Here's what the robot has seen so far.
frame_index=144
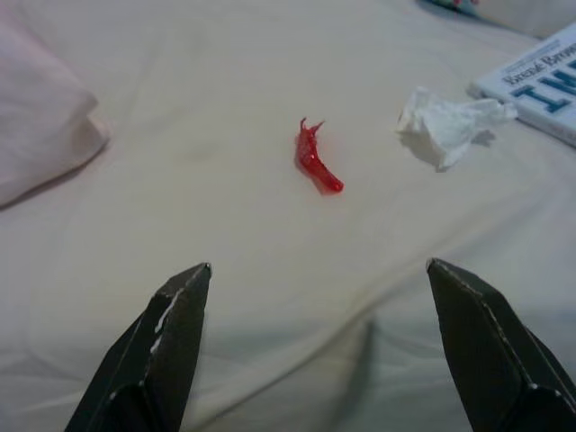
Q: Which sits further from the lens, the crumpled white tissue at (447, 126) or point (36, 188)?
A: the crumpled white tissue at (447, 126)
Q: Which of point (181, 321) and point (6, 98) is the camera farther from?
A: point (6, 98)
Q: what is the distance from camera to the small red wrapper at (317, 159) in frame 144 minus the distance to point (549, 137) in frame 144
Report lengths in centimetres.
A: -5.5 cm
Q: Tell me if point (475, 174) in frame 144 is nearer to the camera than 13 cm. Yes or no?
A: no
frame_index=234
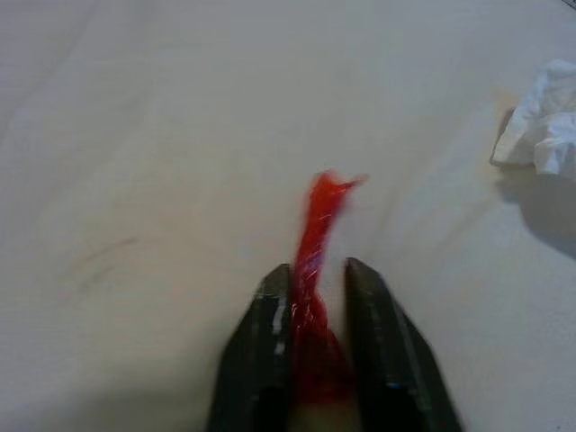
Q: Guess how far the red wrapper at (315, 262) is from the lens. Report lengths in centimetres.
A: 9.9 cm
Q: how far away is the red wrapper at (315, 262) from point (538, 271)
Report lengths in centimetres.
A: 7.3 cm
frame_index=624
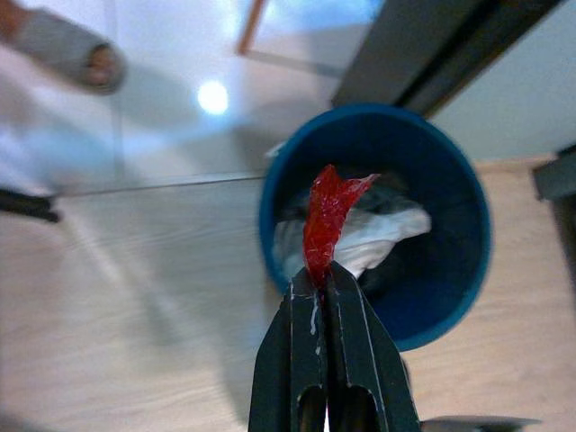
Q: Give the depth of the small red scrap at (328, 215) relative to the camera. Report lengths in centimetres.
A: 9.8 cm
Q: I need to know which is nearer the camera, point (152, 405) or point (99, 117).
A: point (152, 405)
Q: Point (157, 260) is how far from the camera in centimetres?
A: 63.1 cm
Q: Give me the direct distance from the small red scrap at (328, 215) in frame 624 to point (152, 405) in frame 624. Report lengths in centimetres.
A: 60.9 cm
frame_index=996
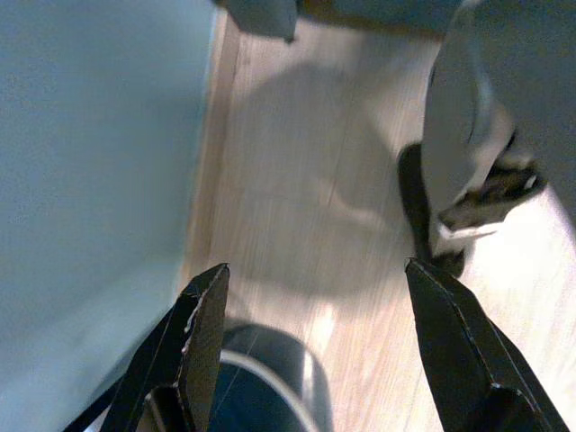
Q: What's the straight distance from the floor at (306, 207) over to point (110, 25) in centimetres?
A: 35.4 cm
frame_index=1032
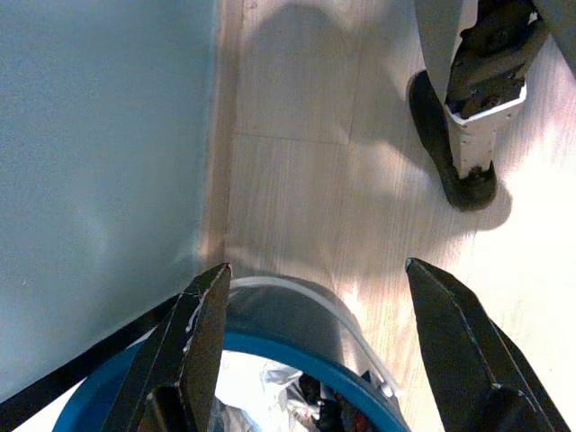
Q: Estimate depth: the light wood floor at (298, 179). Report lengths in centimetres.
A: 54.7 cm
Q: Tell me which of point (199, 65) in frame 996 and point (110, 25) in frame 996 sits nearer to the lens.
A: point (110, 25) in frame 996
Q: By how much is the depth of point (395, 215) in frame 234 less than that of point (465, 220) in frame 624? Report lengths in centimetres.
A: 32.4 cm
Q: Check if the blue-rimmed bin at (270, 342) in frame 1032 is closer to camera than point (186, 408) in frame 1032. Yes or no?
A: no
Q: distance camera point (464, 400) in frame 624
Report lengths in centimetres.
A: 65.1 cm
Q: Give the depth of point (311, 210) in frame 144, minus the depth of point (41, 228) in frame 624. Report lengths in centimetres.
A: -39.4 cm
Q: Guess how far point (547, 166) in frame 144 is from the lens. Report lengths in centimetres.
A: 26.6 cm
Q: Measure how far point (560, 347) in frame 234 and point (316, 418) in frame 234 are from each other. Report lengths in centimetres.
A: 7.3 cm
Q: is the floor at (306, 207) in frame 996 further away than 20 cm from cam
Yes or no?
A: yes
